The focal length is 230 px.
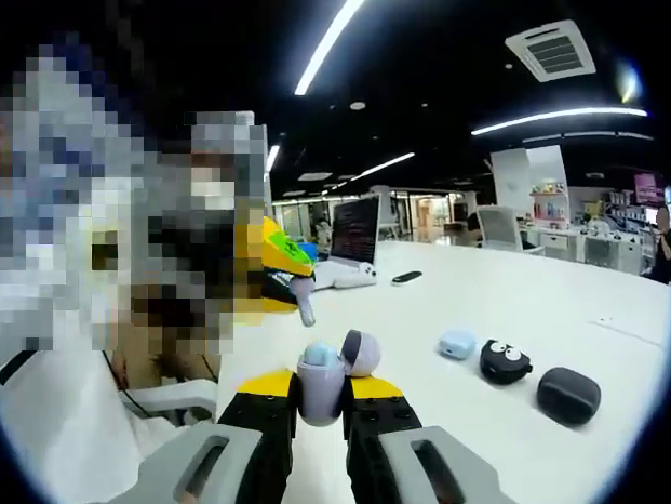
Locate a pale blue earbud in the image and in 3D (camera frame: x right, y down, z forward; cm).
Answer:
(320, 355), at (-0.7, 4.7, 9.6)

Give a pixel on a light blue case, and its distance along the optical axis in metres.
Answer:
(457, 343), 0.251 metres

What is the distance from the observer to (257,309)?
0.138 meters

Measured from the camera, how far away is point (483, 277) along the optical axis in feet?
1.858

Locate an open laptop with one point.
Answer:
[352, 242]

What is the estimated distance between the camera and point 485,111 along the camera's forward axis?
2509mm

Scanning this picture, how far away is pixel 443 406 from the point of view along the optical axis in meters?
0.173

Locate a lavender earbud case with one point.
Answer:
[318,376]

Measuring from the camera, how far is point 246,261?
12.4cm

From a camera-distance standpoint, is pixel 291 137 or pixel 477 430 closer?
pixel 477 430

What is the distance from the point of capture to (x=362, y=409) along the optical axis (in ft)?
0.227

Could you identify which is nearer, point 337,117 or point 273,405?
point 273,405

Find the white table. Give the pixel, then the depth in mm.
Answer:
[452, 294], 477 mm

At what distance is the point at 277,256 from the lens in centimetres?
12.5

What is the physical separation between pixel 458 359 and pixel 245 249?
285 millimetres

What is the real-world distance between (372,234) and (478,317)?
42.9 centimetres

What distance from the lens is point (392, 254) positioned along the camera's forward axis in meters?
1.117

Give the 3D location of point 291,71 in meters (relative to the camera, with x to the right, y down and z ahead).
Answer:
(-0.463, -2.060, 1.960)

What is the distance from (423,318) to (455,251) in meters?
0.805

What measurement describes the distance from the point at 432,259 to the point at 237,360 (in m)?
0.833

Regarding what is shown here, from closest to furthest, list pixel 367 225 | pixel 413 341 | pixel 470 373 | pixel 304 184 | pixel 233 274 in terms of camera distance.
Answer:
pixel 233 274 < pixel 470 373 < pixel 413 341 < pixel 367 225 < pixel 304 184

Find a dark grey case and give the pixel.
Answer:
(568, 394)

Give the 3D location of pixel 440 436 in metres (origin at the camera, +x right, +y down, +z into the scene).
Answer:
(0.033, 0.055, 0.047)
